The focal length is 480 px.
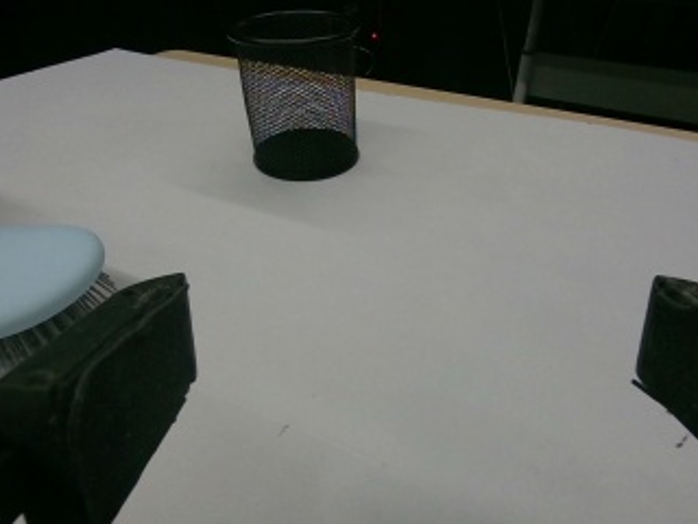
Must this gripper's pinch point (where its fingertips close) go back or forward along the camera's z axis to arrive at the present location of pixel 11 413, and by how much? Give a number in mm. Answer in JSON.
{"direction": "back", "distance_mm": 57}

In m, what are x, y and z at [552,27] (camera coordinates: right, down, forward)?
(0.687, -0.789, 1.553)

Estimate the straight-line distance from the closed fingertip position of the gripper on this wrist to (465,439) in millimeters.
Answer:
101

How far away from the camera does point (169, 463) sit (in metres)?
0.18

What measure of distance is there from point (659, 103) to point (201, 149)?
5.257ft

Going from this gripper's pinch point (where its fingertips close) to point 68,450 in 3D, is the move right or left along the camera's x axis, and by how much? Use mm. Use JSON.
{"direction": "left", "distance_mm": 47}

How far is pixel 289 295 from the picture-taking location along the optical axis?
0.25 meters

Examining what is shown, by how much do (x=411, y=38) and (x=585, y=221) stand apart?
177.7 centimetres

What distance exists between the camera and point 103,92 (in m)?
0.51

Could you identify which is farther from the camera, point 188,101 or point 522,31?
point 522,31

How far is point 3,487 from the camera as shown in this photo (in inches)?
2.17

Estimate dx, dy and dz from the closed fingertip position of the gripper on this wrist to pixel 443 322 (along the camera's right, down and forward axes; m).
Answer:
(0.033, 0.024, 0.123)

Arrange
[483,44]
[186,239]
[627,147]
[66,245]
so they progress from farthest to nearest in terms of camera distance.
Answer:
[483,44] → [627,147] → [186,239] → [66,245]

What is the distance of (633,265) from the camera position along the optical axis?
266 millimetres

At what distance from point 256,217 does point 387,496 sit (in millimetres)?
199

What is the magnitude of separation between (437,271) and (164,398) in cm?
20.5

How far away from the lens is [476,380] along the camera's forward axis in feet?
0.67

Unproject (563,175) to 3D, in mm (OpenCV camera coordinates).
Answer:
(162, -65, 350)

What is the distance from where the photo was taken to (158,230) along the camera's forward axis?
0.30 m

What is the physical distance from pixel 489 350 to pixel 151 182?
0.27 metres

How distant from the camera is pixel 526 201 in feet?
1.05

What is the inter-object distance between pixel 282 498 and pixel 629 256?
232mm

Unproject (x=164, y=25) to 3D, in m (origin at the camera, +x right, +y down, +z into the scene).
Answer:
(-0.578, -0.745, 1.513)

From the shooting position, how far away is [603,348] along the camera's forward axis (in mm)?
218

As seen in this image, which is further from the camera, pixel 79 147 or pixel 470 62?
pixel 470 62

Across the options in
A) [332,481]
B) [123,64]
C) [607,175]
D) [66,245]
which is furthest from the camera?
[123,64]

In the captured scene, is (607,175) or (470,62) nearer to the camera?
(607,175)
